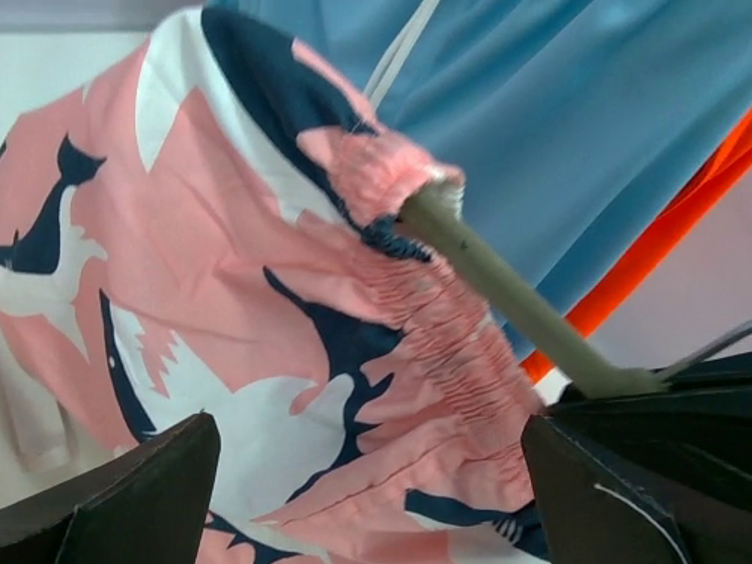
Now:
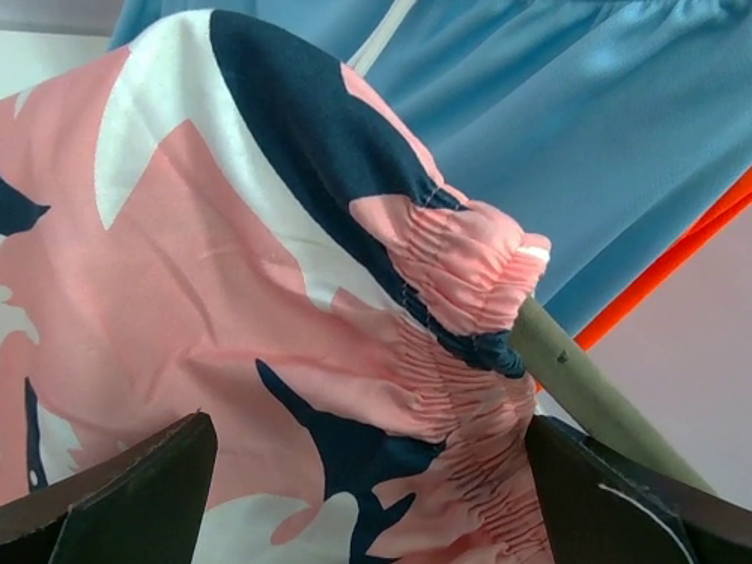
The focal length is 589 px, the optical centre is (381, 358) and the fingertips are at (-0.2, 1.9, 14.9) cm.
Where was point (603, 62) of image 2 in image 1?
[617, 16]
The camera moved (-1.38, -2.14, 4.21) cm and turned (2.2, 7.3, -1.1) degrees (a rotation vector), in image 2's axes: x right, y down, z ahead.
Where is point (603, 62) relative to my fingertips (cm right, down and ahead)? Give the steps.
In image 1: (617, 16)
Lens distortion: small
Corrected for the turn = (617, 16) rotated by (-2.2, -7.3, 1.1) degrees = (536, 62)
Disparity in x = 536 - 603 = -67 px
Pixels from centre = 536 - 381 = 155 px
Depth = (focal length * move right - pixels from centre * move ahead) / disparity = (589 * (-1.38) - 155 * 4.21) / (-67) = (-812.82 - 652.55) / (-67) = -1465.37 / (-67) = 21.9 cm
Right of the camera ~ 8.4 cm
Down from the camera ~ -11.2 cm
From the fingertips = (right, down, depth) - fingertips = (8.4, -11.2, 21.9) - (-0.2, 1.9, 14.9) = (8.6, -13.1, 7.0) cm
Between the fingers? no
